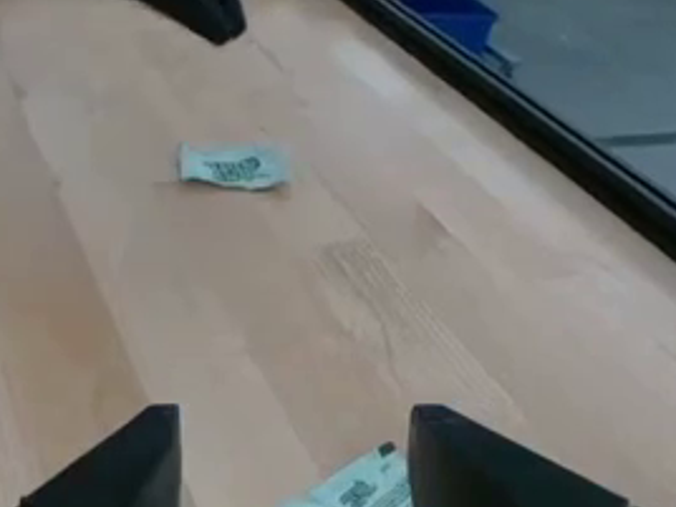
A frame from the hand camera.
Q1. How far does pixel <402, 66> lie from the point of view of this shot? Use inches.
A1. ~24.0 in

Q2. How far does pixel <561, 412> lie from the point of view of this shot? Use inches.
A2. ~13.2 in

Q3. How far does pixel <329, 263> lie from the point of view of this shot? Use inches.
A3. ~15.2 in

